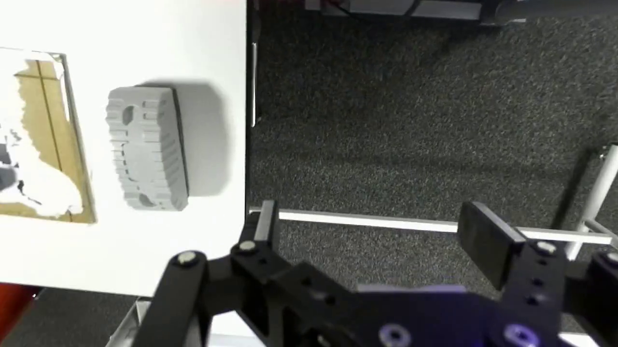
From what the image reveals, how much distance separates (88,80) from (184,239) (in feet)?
0.689

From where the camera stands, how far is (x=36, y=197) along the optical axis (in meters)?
0.426

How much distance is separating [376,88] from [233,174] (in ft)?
2.647

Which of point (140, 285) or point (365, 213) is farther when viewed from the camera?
point (365, 213)

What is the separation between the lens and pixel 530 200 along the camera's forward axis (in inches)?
48.57

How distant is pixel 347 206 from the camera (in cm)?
128.0

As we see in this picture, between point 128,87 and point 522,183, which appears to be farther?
point 522,183

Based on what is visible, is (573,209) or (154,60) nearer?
(154,60)

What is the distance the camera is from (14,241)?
46.1 cm

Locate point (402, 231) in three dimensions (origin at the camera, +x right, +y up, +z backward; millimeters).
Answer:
(346, -214, -1300)

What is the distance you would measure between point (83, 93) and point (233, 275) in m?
0.358

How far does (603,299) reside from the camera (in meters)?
0.115

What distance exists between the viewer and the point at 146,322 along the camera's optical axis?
0.085 metres

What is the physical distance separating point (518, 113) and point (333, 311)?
123.7 cm

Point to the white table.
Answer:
[207, 246]

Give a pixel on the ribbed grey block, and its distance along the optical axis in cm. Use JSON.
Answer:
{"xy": [145, 146], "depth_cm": 33.2}

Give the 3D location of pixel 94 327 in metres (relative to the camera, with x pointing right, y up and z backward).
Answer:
(-0.995, -0.717, -1.634)

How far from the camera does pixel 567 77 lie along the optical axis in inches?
42.06

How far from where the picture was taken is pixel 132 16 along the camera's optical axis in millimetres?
339
